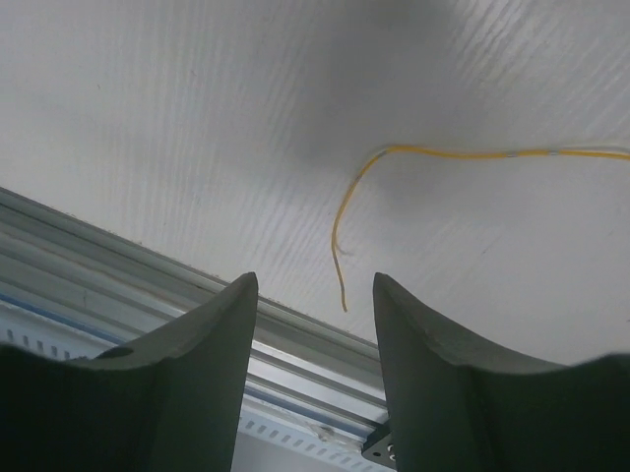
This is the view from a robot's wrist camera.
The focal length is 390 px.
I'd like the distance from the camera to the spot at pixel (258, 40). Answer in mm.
135 mm
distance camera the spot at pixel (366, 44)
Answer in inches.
5.1 in
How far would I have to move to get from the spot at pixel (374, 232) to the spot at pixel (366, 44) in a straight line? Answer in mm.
81 mm
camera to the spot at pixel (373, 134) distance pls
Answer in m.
0.150 m
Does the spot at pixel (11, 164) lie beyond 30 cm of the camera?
No
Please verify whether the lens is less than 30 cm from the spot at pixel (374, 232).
Yes
